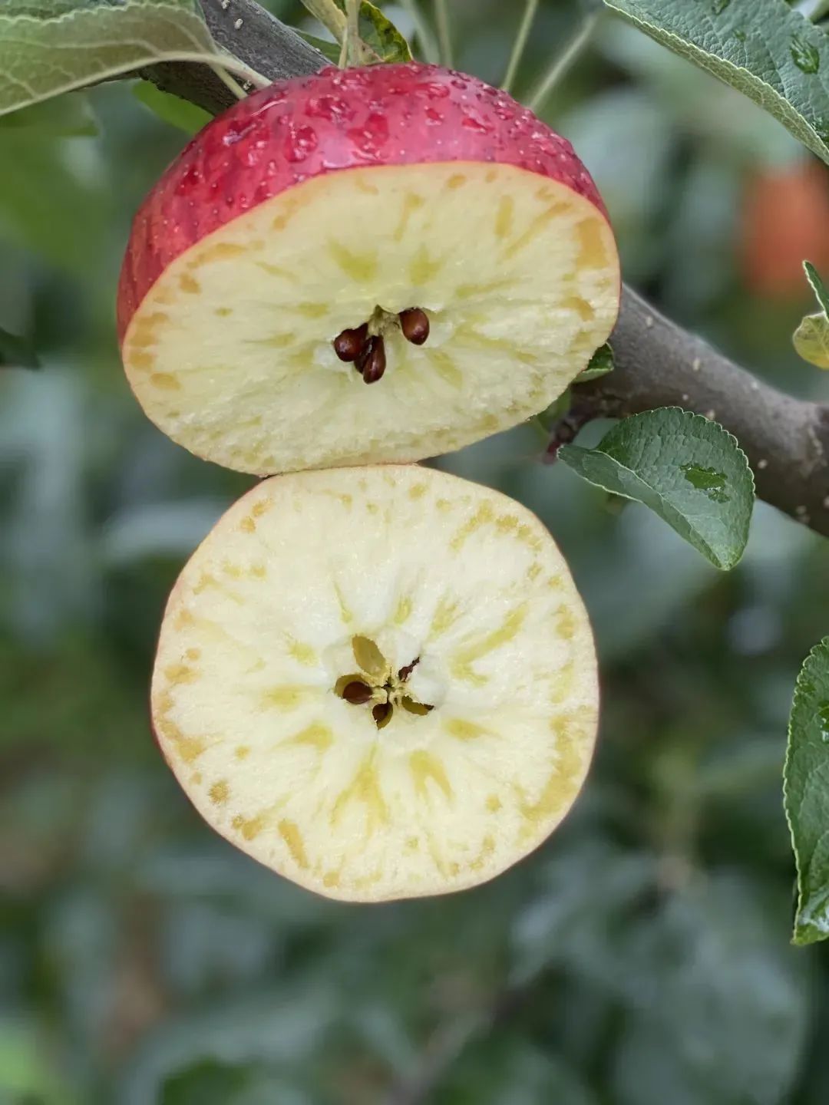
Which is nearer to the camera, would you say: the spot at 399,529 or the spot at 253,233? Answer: the spot at 253,233
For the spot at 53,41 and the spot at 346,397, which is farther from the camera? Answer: the spot at 346,397
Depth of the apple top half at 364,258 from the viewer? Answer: around 28.9 cm
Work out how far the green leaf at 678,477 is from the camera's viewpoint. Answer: around 31.0 cm
